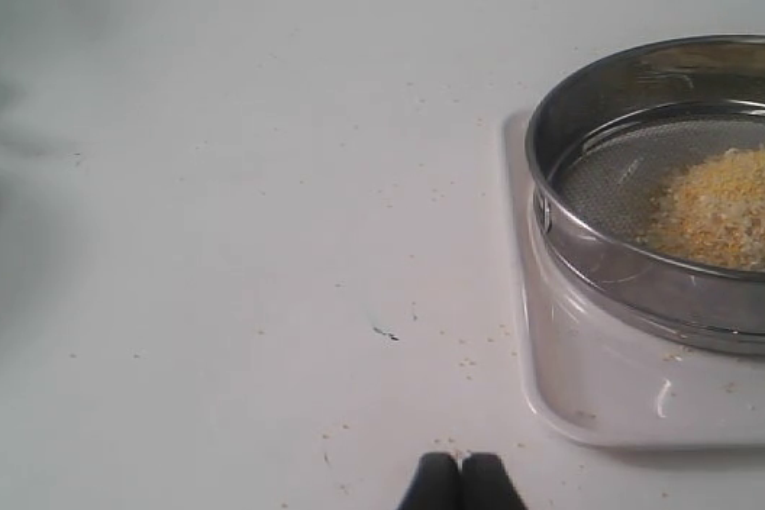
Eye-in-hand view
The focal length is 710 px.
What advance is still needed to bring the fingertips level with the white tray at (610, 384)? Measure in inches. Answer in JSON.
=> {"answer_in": 6.7}
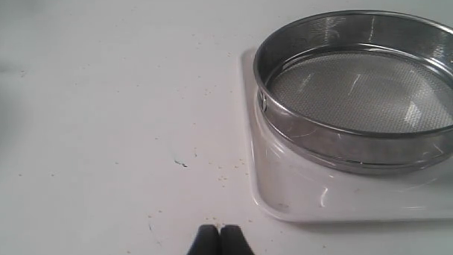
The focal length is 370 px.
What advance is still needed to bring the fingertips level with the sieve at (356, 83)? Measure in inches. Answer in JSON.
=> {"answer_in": 11.5}
